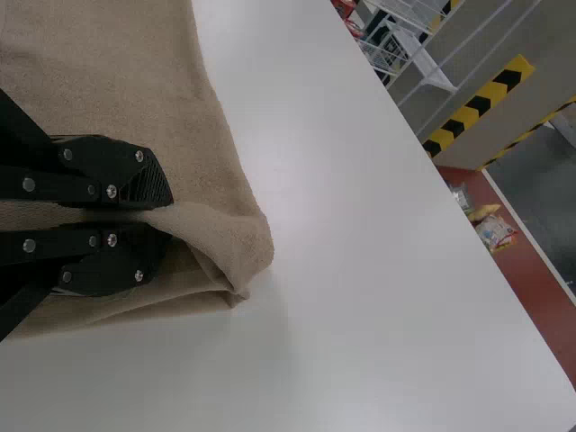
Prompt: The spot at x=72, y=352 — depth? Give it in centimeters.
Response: 19.0

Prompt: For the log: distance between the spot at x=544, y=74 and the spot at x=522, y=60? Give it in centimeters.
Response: 20.0

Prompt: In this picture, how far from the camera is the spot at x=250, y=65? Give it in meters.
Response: 0.450

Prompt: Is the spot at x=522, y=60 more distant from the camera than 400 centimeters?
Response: no

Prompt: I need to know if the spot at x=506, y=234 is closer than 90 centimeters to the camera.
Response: no

